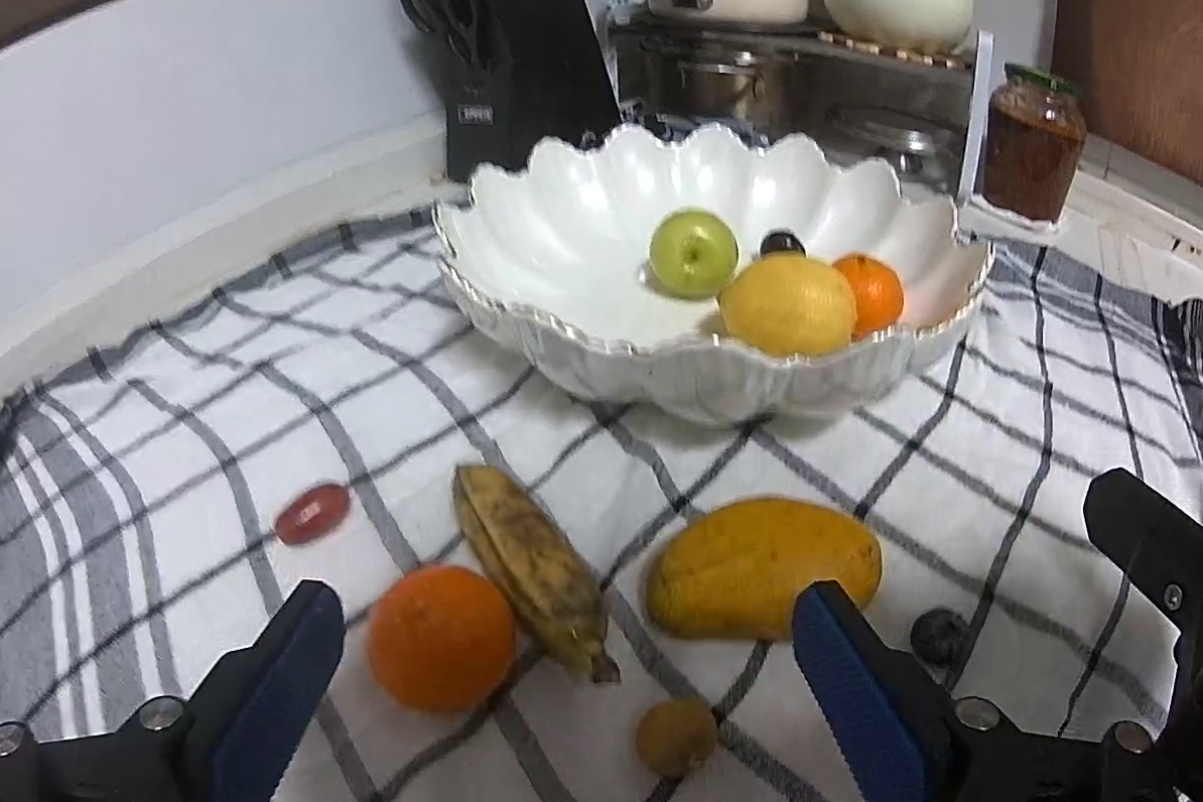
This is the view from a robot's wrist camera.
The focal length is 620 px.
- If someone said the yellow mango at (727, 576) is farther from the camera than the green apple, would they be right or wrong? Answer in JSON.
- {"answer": "wrong"}
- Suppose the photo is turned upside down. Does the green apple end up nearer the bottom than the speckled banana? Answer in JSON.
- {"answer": "yes"}
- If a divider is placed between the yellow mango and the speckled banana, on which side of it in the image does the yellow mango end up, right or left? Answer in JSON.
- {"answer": "right"}
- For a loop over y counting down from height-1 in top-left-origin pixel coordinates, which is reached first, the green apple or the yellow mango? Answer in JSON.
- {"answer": "the yellow mango"}
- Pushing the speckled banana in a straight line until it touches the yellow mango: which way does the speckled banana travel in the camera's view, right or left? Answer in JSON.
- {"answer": "right"}
